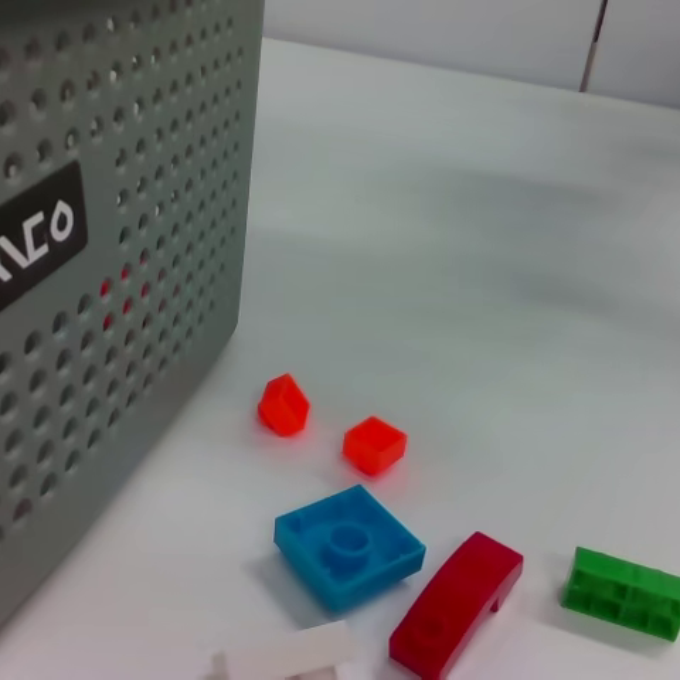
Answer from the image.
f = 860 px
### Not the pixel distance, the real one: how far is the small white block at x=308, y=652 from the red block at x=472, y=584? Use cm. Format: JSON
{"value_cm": 5.2}

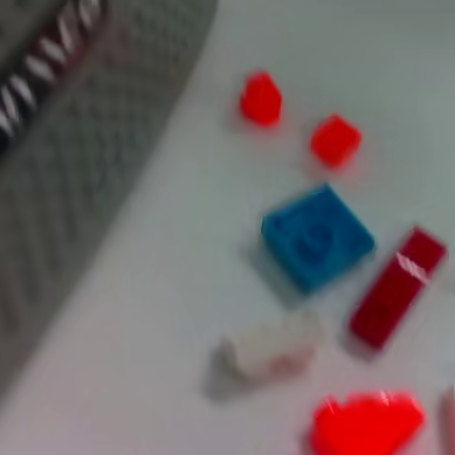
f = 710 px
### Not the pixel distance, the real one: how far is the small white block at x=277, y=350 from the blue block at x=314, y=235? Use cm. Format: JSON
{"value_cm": 5.3}

